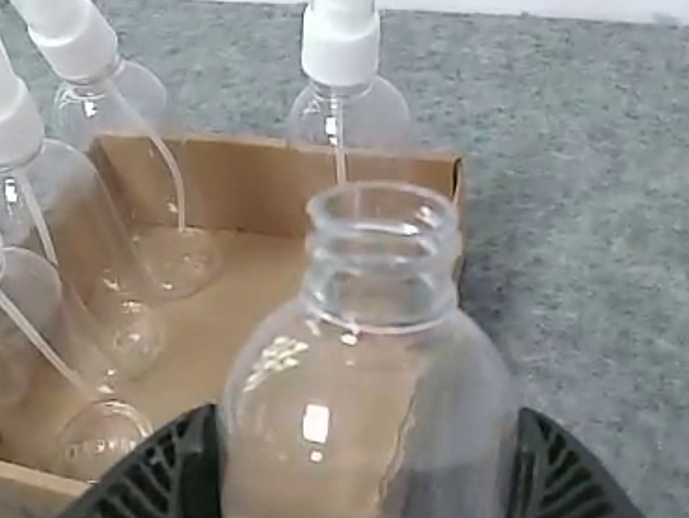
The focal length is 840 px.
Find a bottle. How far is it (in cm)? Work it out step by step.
Pixel: (369, 420)
Edges: (225, 448), (512, 452)
Size in pixels = sqrt((512 - 225)**2 + (452 - 448)**2) = 287 px
Actual size ~ 4.3 cm
Depth = focal length * actual size / size in pixels = 840 * 4.3 / 287 = 12.6 cm
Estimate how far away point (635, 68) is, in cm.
40.5
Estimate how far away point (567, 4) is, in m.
0.447
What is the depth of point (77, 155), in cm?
28.0
